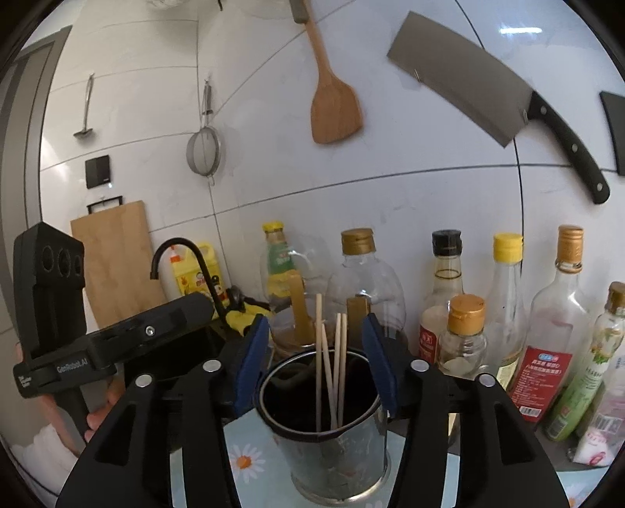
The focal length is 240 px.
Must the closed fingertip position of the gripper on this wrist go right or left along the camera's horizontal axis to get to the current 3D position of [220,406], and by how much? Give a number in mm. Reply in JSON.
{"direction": "left", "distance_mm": 30}

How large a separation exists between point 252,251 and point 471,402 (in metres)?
0.590

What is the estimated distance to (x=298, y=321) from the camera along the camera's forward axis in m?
0.300

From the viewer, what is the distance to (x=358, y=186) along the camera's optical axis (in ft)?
1.055

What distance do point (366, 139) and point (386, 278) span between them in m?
0.185

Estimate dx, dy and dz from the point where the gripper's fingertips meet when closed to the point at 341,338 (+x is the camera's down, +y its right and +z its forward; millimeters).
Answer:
(34, 26, 80)

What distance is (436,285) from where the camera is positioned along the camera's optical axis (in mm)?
223

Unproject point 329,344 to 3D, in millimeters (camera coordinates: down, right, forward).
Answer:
(80, 17, 219)

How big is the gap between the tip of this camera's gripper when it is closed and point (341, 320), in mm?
90

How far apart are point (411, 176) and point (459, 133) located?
0.082m

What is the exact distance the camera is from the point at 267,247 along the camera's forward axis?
0.434 meters

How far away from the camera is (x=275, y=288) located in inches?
16.93

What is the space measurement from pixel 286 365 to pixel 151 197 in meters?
0.670

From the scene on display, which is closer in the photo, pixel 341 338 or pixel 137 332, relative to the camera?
pixel 137 332

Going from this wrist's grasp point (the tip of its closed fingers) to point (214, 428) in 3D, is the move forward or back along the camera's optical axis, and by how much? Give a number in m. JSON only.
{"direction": "back", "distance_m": 0.080}

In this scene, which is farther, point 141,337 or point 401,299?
point 401,299

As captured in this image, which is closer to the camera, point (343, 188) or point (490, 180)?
point (490, 180)

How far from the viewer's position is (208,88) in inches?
21.64

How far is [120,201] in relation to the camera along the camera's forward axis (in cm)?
52.5

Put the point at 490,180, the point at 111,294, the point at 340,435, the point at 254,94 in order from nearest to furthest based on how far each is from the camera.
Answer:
the point at 340,435 → the point at 490,180 → the point at 254,94 → the point at 111,294

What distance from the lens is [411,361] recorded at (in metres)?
0.080

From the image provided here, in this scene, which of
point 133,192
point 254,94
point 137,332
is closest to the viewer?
point 137,332

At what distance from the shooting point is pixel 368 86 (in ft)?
0.824

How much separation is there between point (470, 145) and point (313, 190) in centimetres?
25.6

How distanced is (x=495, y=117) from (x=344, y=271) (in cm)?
23.7

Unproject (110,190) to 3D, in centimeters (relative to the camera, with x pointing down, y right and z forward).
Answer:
(-20.2, -59.0, 49.9)

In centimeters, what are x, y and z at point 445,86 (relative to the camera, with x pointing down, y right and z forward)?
(-18.9, 14.6, 18.2)
